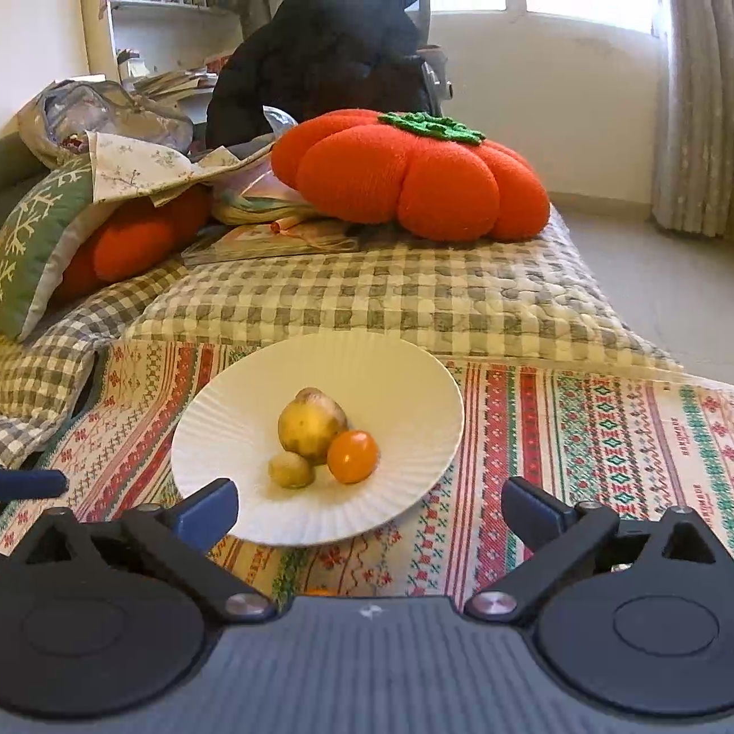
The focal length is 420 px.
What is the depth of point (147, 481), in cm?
32.2
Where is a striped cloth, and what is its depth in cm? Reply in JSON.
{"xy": [627, 451], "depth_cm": 28.6}
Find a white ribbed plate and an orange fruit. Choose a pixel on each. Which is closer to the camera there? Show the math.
White ribbed plate: at (384, 372), depth ≈ 34.7 cm
Orange fruit: at (352, 457), depth ≈ 27.1 cm
Comparison: 27.1 < 34.7
Answer: orange fruit
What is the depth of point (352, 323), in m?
0.388
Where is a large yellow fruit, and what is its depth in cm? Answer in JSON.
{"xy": [310, 426], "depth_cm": 28.9}
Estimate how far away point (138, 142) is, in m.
0.516
